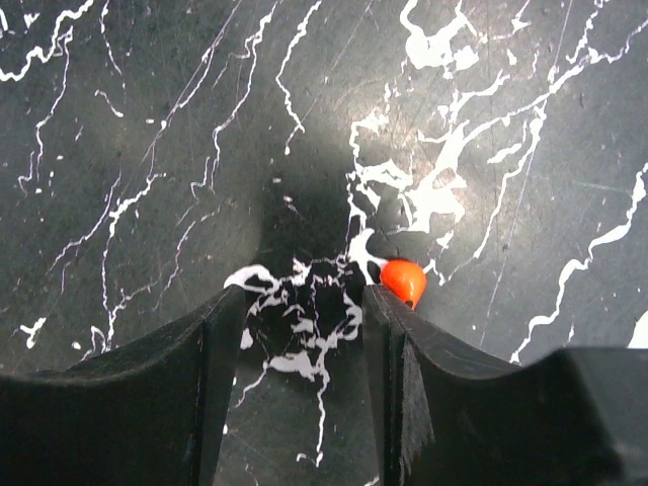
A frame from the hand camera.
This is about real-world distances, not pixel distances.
1. How far is the spot at pixel (80,180) to the spot at pixel (205,184)?
5.1 centimetres
2. Estimate how far from the lens the spot at pixel (80,180) is.
15.5 centimetres
3. How far is the spot at pixel (408,453) from where the picture was taken?
7.9 centimetres
4. Distance of the spot at pixel (76,306) from the lens?
16.6 centimetres
5. What's the range from the camera to the spot at pixel (205,184)?
15.2 centimetres
6. What is the distance between the camera and the spot at pixel (510,267)?
14.9 centimetres
7. What is the depth value of the spot at pixel (208,311)?
11.0 centimetres
8. From where this photo was taken, how far away is the spot at pixel (225,339)?
11.5 centimetres
